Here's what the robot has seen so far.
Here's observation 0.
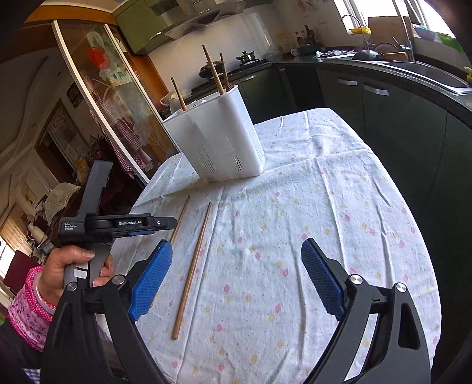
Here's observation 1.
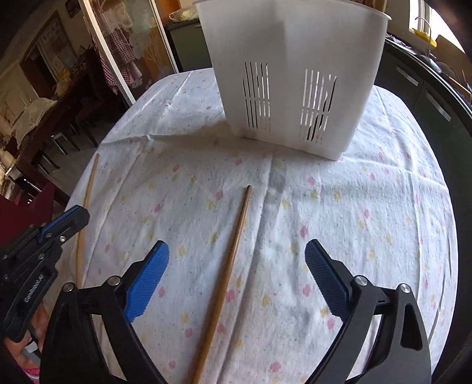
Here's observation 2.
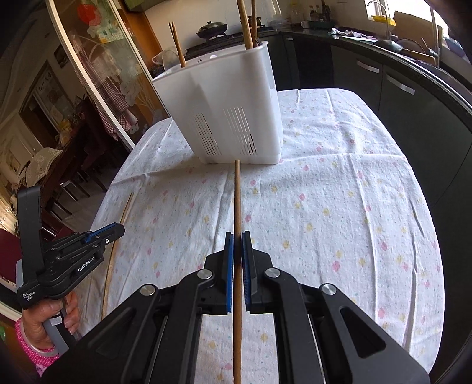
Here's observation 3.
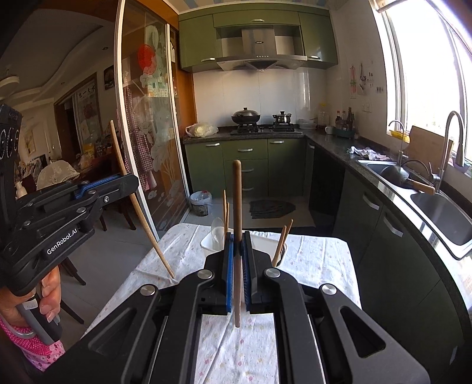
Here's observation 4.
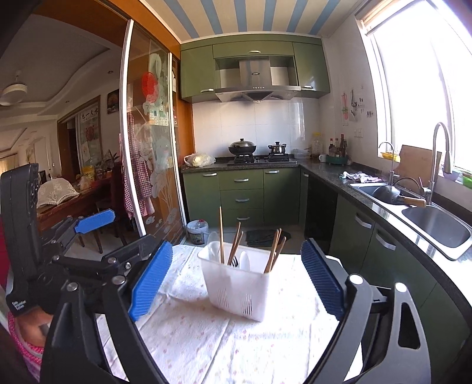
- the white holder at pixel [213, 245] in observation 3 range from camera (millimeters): 310
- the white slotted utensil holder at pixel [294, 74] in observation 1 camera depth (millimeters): 110
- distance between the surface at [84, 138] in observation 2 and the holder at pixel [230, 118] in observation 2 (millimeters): 2282
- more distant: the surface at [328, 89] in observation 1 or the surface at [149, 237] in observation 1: surface at [149, 237] in observation 1
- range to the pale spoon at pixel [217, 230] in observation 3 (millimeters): 346
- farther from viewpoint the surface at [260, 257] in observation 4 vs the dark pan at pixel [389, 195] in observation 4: dark pan at pixel [389, 195] in observation 4
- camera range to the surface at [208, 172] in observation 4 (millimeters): 1916
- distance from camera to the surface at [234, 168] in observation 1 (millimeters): 185
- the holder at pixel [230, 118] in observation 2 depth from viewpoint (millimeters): 200
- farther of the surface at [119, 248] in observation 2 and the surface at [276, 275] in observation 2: surface at [119, 248] in observation 2
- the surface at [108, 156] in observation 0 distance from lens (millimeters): 1425
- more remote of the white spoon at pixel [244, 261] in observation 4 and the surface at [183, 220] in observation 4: surface at [183, 220] in observation 4
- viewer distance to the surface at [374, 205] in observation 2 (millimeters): 166
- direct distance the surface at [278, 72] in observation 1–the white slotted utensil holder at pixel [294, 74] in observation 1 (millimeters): 13
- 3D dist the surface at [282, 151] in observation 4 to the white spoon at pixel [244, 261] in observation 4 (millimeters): 1915
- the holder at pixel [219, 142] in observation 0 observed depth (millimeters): 294
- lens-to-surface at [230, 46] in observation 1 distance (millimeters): 109
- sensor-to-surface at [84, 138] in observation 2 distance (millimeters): 1526
